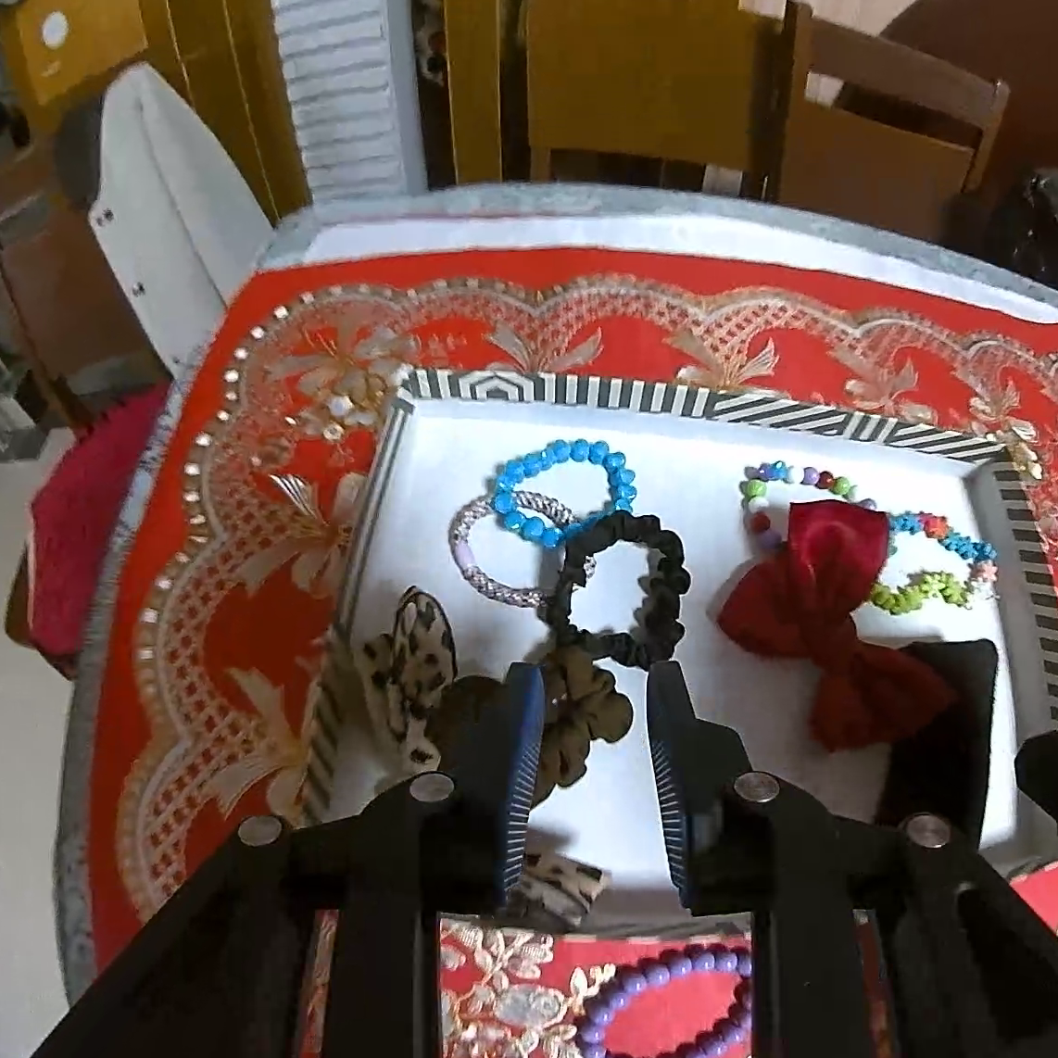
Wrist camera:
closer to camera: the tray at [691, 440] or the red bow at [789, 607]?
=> red bow
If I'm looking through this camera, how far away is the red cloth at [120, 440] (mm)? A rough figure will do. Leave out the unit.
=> 654
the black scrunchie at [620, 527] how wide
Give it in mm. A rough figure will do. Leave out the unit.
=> 52
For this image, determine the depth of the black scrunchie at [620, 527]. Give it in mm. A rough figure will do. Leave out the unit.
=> 242
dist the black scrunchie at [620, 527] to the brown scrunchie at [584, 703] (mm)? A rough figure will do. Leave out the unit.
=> 76
